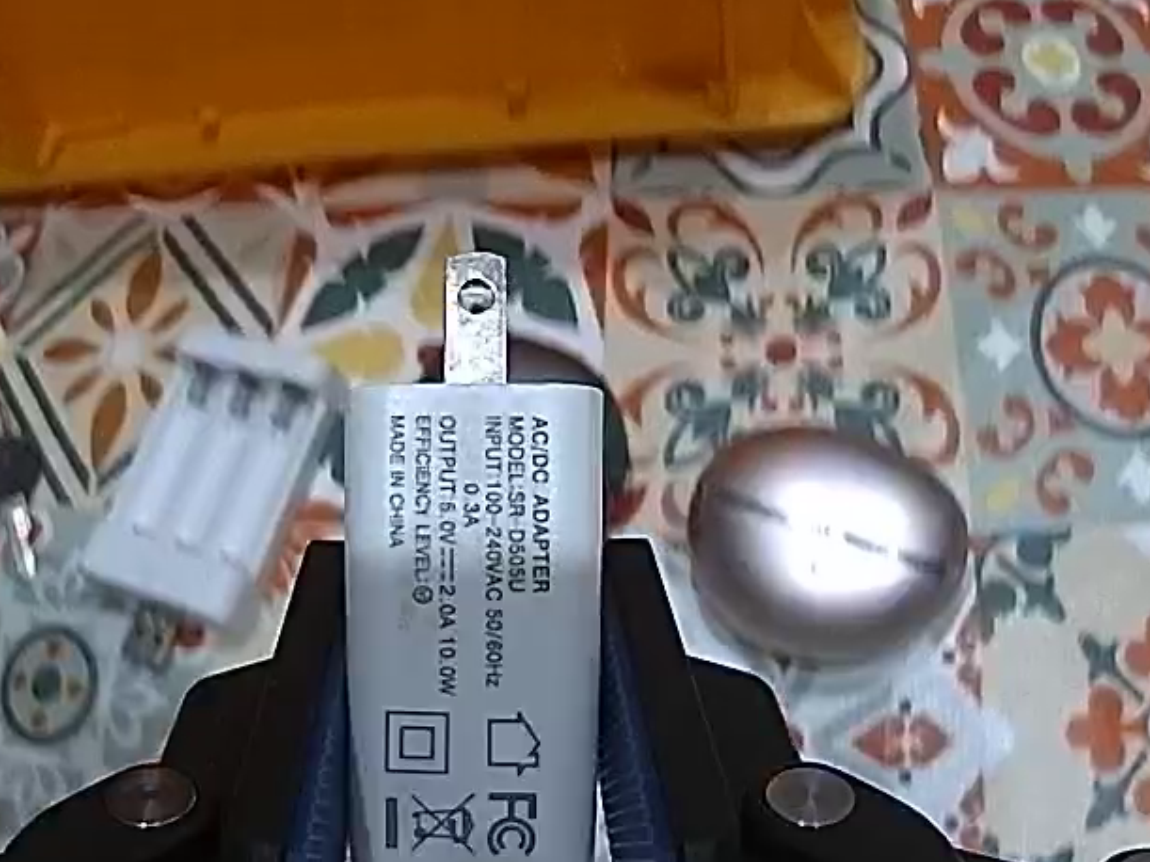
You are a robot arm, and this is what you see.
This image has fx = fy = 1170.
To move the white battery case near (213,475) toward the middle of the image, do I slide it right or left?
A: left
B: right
B
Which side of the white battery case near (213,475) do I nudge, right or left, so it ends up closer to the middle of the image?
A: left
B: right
A
